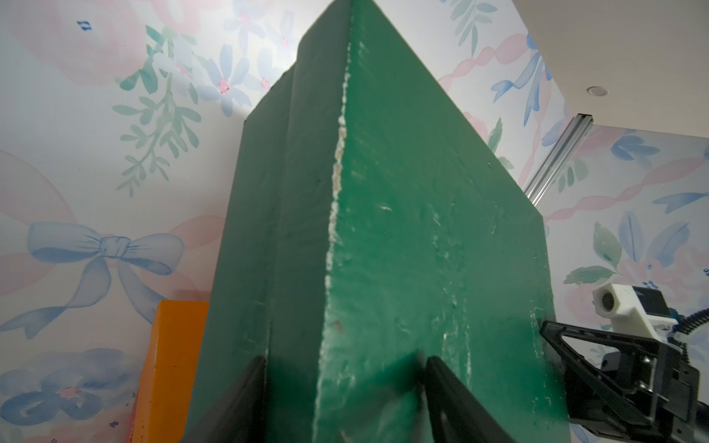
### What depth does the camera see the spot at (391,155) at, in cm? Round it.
Relative to the camera, the spot at (391,155) sits at a depth of 10 cm.

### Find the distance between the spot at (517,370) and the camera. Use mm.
From where the picture was taken, the spot at (517,370) is about 176 mm away.

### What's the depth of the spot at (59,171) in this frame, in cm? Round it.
Looking through the camera, the spot at (59,171) is about 26 cm away.

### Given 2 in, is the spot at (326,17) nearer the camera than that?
nope

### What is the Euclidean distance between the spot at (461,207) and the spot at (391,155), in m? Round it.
The vector from the spot at (461,207) to the spot at (391,155) has a length of 0.07 m.

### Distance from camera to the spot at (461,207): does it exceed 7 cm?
yep

